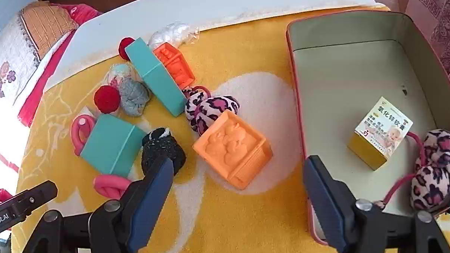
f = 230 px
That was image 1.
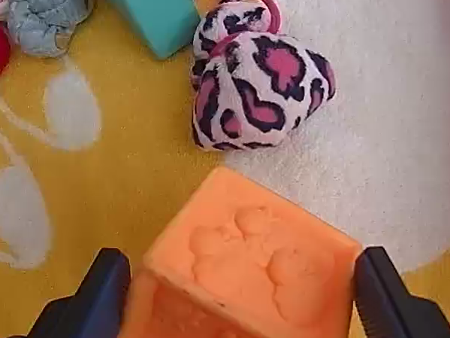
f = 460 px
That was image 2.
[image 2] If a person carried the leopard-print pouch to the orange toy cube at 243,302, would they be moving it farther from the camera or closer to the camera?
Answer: closer
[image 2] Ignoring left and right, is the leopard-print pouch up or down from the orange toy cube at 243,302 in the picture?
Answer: up
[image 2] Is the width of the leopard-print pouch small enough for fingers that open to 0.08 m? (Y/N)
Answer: Y.
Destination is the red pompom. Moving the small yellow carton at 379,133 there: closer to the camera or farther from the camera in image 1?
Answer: farther
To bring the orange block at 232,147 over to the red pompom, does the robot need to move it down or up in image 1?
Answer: up
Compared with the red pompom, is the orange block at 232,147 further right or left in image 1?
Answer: right
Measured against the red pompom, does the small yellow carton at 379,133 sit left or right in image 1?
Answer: right
